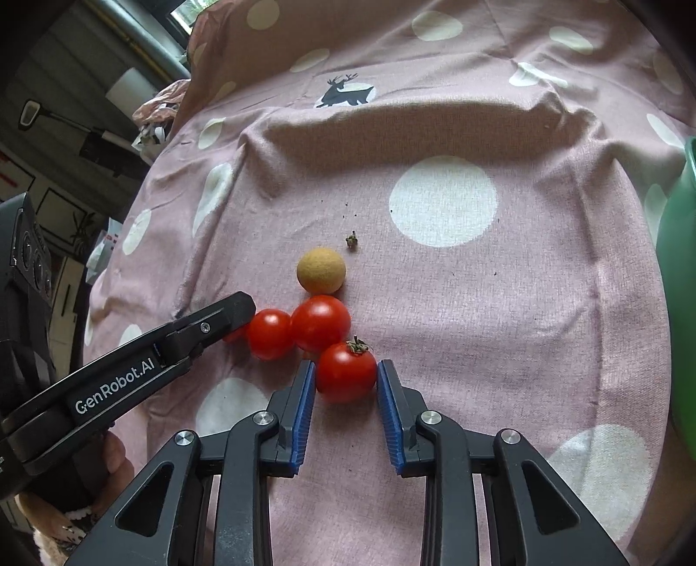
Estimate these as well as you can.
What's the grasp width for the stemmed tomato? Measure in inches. 1.0 inches.
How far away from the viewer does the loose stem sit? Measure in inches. 6.1 inches.
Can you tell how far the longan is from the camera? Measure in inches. 5.4 inches.
